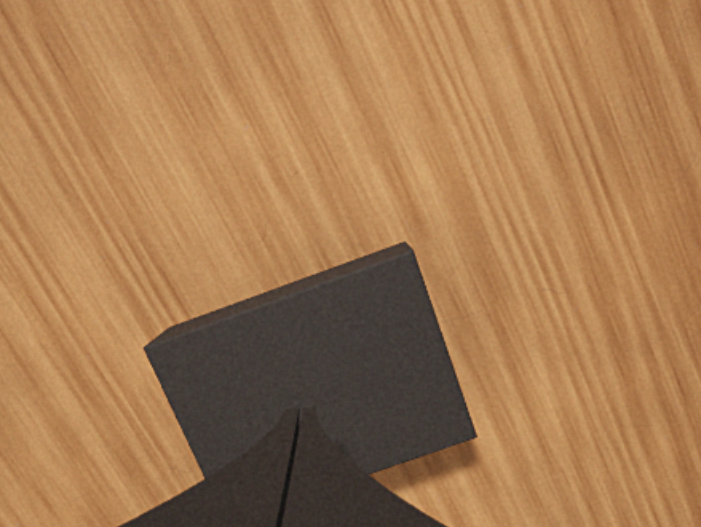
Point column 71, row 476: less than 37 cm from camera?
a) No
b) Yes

b

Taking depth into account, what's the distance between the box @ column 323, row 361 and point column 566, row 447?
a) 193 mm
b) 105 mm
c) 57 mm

b

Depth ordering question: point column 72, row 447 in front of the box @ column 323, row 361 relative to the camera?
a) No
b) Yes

a

